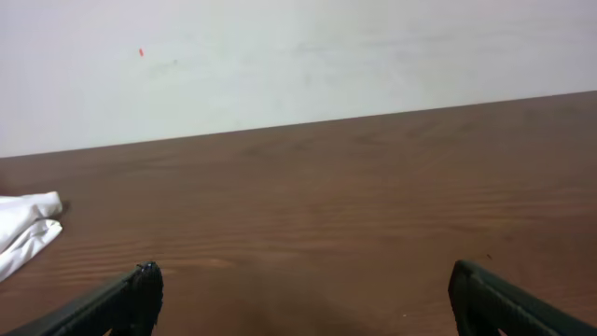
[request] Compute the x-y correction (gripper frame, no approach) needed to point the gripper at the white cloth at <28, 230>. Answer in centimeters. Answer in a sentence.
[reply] In the gripper frame, pointing the fingers straight at the white cloth at <28, 230> calls for a shift of 31.7 cm to the left and 14.5 cm down.
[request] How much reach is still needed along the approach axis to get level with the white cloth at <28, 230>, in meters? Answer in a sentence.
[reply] The forward offset of the white cloth at <28, 230> from the gripper's fingertips along the gripper's axis is 0.210 m.
